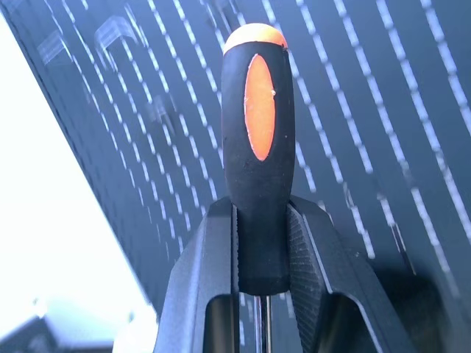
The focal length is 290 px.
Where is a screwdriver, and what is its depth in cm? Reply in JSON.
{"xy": [258, 140], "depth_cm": 8.2}
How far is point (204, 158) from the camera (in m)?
0.215
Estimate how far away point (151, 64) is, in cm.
21.0
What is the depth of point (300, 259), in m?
0.073
